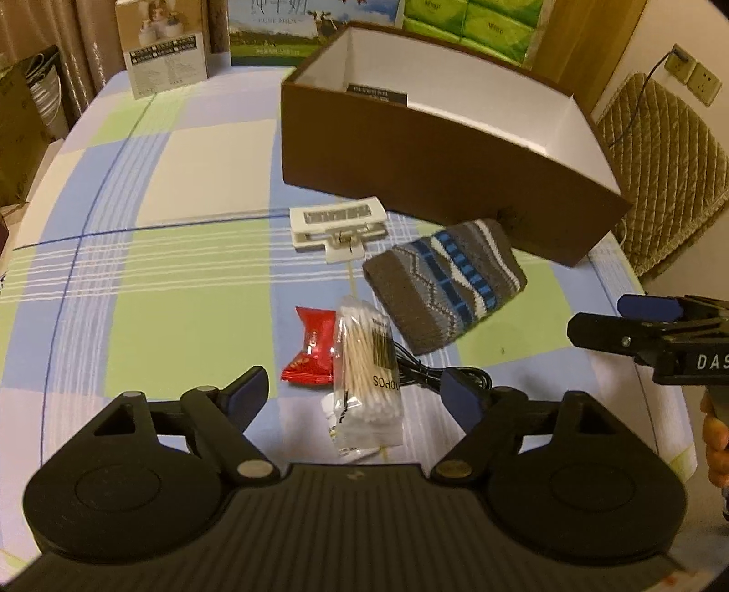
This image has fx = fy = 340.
Compare the depth of point 262,514 and point 269,424; which is closer to the camera?
Options: point 269,424 | point 262,514

point 262,514

Compare the depth of point 180,245 and point 238,115; which is closer to the camera?
Options: point 180,245 | point 238,115

point 180,245

Range to point 310,239?
Options: 74.1 cm | 117.1 cm | 46.9 cm | 29.7 cm

29.7 cm

What depth does the camera see point 376,170 at?
Options: 13.1 cm | 29.8 cm | 19.8 cm

29.8 cm

